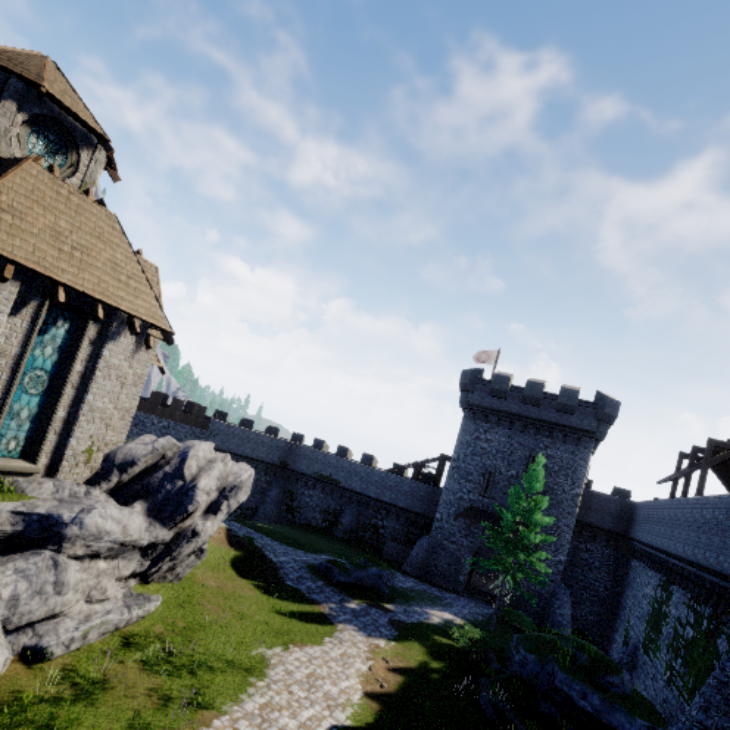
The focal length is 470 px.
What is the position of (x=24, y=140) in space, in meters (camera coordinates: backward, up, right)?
(-16.16, 7.24, -11.13)

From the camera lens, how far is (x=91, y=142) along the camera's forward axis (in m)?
18.0

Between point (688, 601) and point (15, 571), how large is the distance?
22949mm

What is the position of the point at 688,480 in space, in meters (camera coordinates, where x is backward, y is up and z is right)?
(-25.02, -6.40, 17.63)

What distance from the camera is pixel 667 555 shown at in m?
21.4

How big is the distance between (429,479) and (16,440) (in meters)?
36.6

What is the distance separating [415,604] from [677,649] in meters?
13.8

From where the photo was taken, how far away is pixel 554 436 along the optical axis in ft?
116

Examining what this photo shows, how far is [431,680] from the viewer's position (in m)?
18.0

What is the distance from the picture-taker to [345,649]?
18.5 meters

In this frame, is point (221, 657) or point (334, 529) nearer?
point (221, 657)

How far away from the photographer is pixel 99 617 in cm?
1283

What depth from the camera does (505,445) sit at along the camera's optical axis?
1433 inches

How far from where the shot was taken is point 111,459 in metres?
16.3

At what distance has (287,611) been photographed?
814 inches

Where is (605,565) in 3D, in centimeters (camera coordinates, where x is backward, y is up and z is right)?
(-3401, -1519, 1807)

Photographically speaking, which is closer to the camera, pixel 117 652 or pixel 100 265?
pixel 117 652

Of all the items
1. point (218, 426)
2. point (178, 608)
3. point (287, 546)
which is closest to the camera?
point (178, 608)

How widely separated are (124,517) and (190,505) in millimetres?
2638

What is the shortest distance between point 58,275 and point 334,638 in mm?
17032

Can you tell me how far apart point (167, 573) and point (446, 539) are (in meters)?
24.1

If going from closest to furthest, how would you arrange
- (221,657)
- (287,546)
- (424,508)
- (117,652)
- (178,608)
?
(117,652) < (221,657) < (178,608) < (287,546) < (424,508)
